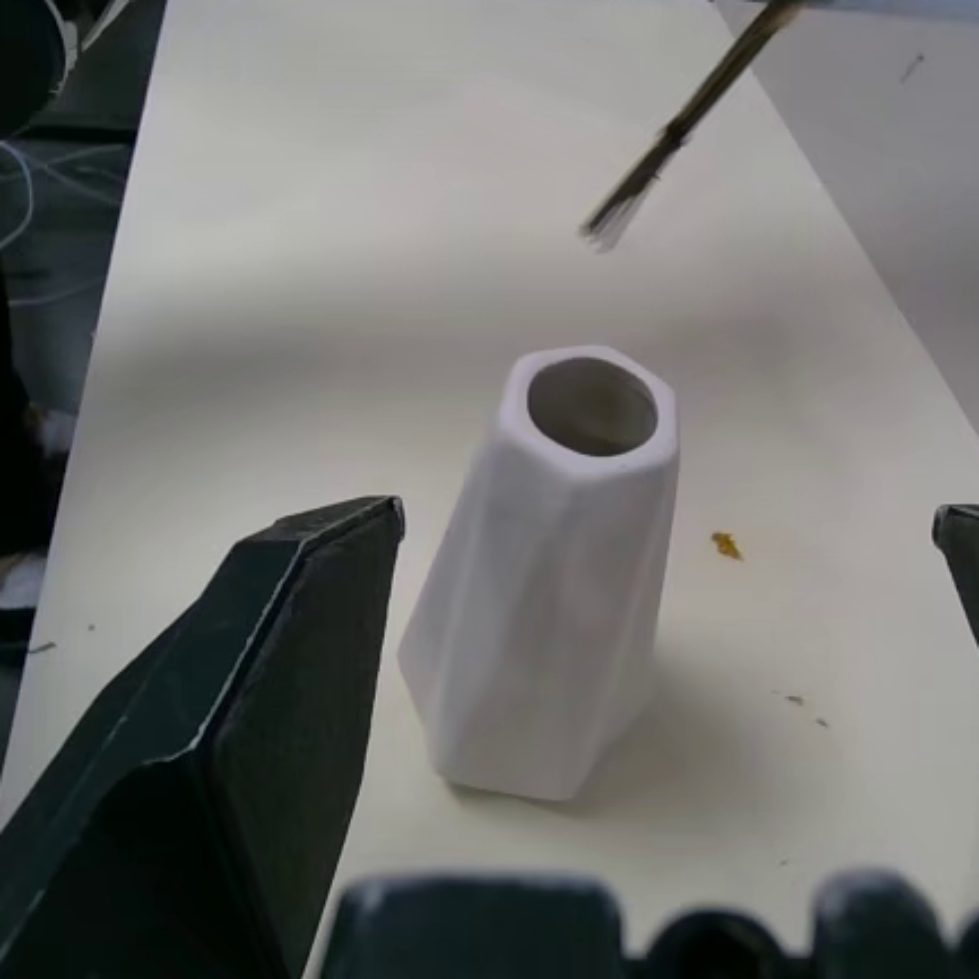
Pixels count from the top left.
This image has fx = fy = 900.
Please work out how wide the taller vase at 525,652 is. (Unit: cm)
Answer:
6.1
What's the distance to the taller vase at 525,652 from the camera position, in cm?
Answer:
22.9
